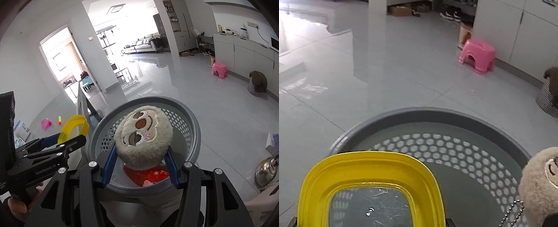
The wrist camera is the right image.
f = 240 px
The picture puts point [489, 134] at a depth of 0.32 m.
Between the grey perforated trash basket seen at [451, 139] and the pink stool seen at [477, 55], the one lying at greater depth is the pink stool.
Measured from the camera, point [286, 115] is 1.36 m away.
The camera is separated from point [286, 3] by 4.02 m.
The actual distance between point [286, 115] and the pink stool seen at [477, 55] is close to 1.65 m.
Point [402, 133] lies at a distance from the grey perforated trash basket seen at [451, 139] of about 0.07 m.
